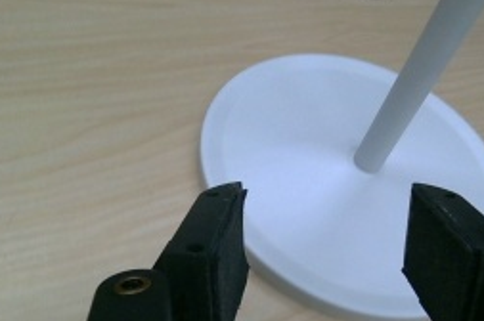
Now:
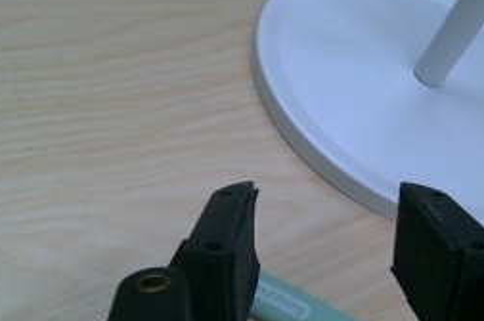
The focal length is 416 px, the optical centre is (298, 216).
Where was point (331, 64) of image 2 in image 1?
[272, 159]
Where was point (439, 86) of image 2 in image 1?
[378, 171]
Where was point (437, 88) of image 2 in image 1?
[376, 174]
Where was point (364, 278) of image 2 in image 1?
out of view
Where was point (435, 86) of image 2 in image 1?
[374, 172]
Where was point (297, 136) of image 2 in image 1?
hidden
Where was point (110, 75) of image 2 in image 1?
[59, 186]
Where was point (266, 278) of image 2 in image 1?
out of view
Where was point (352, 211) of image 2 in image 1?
[287, 307]
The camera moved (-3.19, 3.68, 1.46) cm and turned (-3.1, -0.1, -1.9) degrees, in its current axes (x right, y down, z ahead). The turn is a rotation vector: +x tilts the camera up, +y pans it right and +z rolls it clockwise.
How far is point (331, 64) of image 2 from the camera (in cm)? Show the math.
In image 1: (272, 159)
Lens distortion: small
With the camera's turn undone = (272, 159) rotated by (3.1, 0.1, 1.9) degrees = (275, 135)
Parallax in y = 135 - 64 = 71 px
Pixels from centre = 135 - 216 = -81 px
Depth = (focal length · move down - pixels from centre · move ahead) / parallax = (416 · 3.68 - (-81) · 1.46) / 71 = (1530.88 - (-118.26)) / 71 = 1649.14 / 71 = 23.2 cm
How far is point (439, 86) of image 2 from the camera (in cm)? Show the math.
In image 1: (378, 171)
Lens distortion: small
With the camera's turn undone = (378, 171) rotated by (3.1, 0.1, 1.9) degrees = (381, 151)
Parallax in y = 151 - 86 = 65 px
Pixels from centre = 151 - 216 = -65 px
Depth = (focal length · move down - pixels from centre · move ahead) / parallax = (416 · 3.68 - (-65) · 1.46) / 65 = (1530.88 - (-94.9)) / 65 = 1625.78 / 65 = 25.0 cm
